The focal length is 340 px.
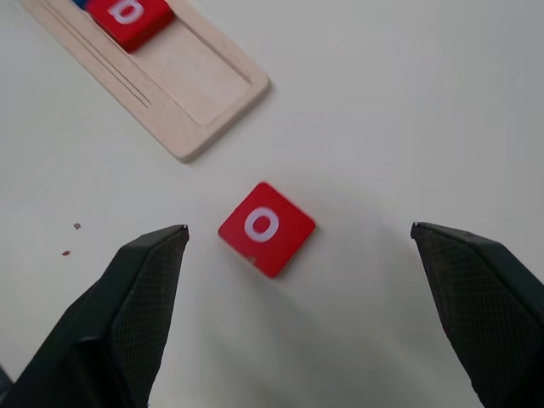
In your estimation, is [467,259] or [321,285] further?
[321,285]

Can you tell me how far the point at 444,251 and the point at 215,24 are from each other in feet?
0.52

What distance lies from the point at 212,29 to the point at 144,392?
0.548ft

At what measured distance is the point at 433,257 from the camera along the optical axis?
0.09 metres

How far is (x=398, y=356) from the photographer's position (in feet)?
0.42

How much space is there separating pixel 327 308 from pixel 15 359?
129mm

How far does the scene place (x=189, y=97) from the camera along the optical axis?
167 millimetres

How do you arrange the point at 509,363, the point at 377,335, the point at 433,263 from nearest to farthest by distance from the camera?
the point at 509,363
the point at 433,263
the point at 377,335

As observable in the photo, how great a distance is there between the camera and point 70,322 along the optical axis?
0.191 ft

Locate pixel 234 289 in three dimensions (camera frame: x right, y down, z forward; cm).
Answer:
(-1.3, 3.5, 13.7)

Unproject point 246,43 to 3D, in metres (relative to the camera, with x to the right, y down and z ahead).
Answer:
(-0.010, -0.084, 0.175)

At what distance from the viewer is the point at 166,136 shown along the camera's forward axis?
15.9 cm

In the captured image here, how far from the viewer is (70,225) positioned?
6.01 inches

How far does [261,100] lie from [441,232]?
0.11 metres

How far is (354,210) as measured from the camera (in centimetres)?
14.7

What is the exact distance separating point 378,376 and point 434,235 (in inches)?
2.71

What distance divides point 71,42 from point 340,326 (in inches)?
7.54

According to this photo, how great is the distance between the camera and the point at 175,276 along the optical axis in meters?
0.09

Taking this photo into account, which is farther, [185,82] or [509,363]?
[185,82]

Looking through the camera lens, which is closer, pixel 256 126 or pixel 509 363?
pixel 509 363

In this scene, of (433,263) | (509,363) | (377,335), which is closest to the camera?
(509,363)

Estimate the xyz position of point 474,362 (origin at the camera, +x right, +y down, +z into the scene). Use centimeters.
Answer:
(4.6, 3.5, 7.3)

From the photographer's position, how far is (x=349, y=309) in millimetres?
136
